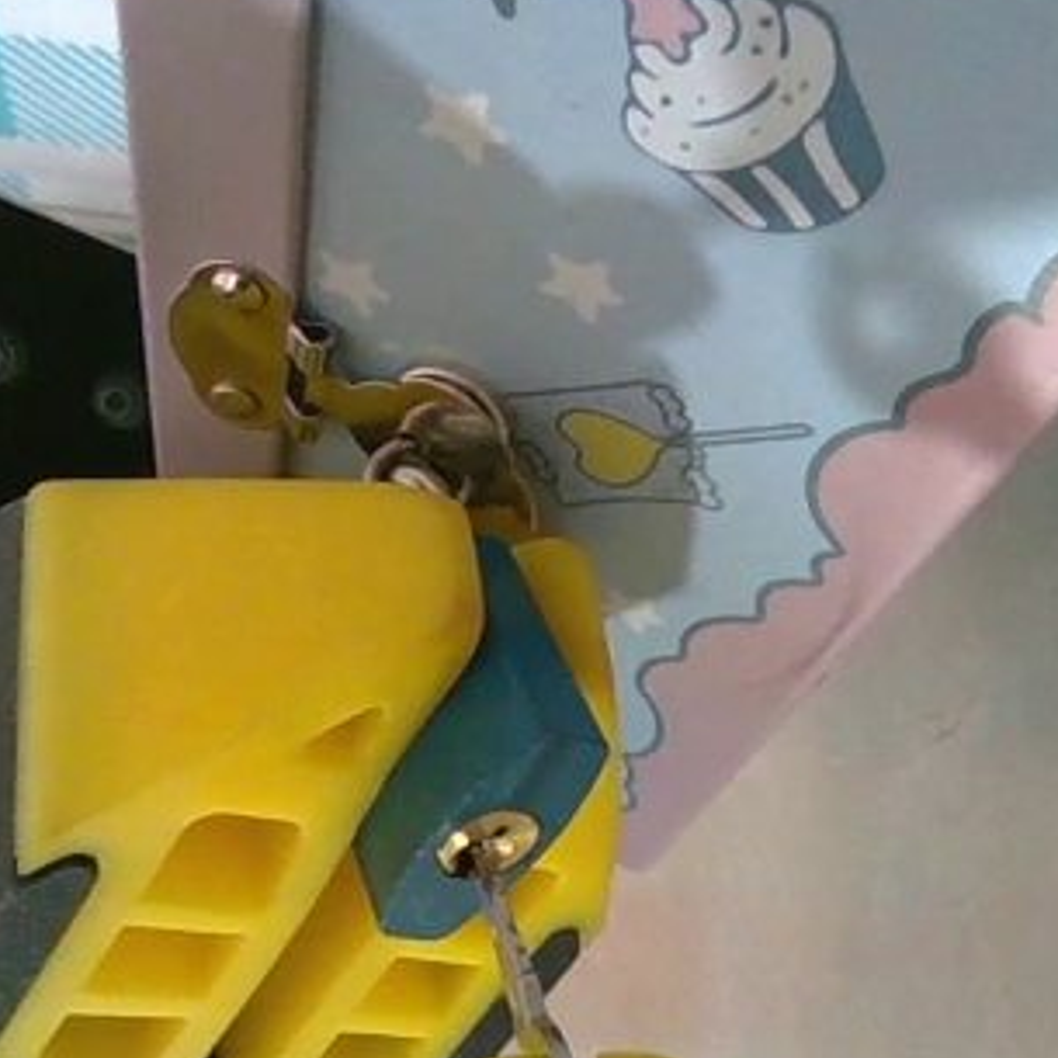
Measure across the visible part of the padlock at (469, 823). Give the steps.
Real span: about 2.7 cm
Endpoints: (421, 936), (551, 634)
Span in pixels = sqrt((551 - 421)^2 + (936 - 634)^2) = 329 px
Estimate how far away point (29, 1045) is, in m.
0.108
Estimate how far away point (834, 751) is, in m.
0.271
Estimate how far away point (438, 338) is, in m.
0.116
